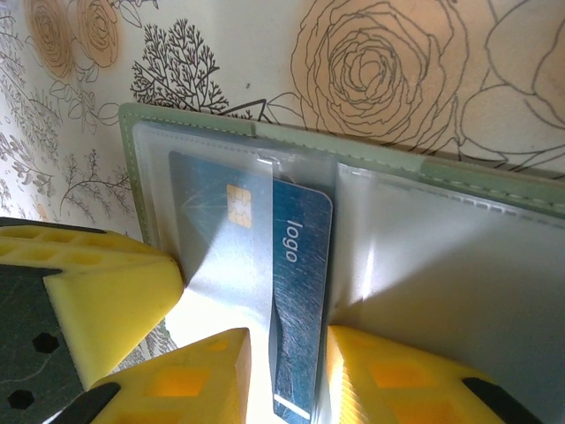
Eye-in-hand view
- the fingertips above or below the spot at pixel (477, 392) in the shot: above
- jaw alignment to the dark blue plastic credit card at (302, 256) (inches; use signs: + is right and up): (0, 1)
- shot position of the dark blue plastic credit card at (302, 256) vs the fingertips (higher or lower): higher
